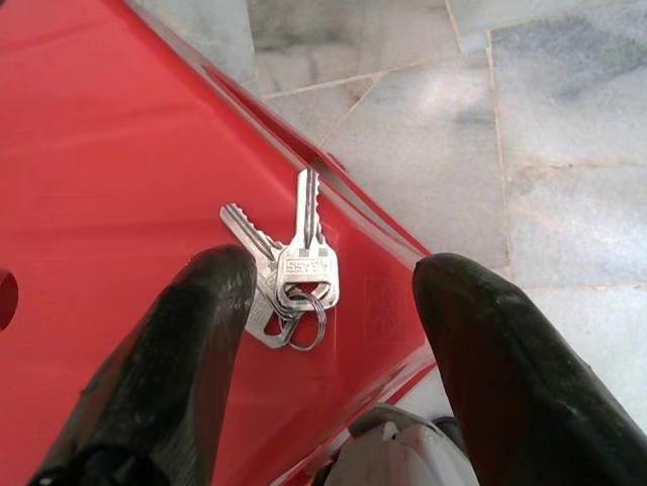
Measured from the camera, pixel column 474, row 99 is 0.56 metres away.
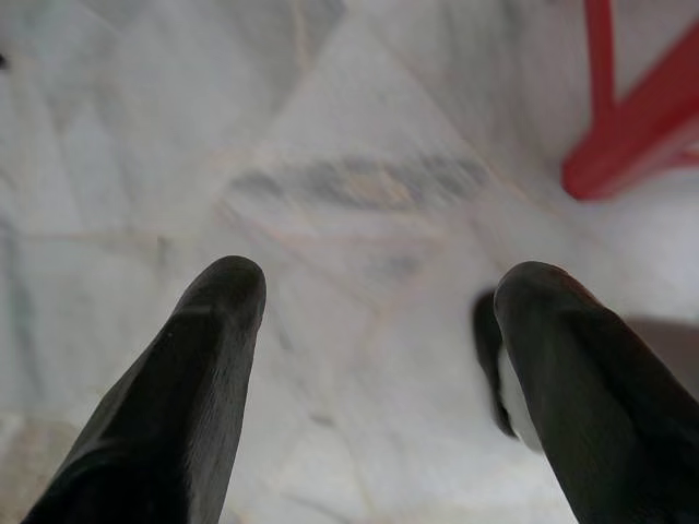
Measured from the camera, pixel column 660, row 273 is 0.58 metres away.
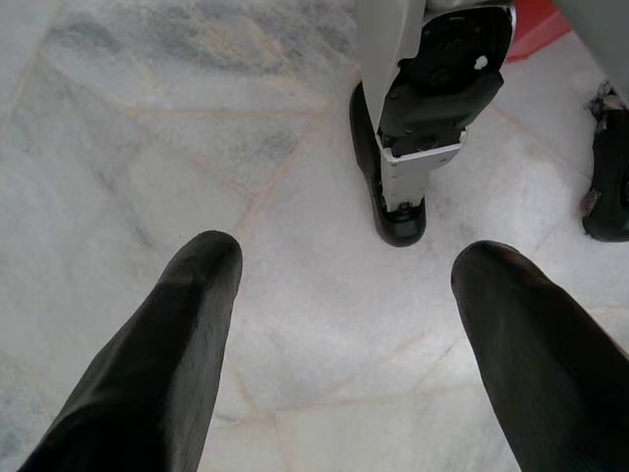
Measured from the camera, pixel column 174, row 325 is 0.06 metres away.
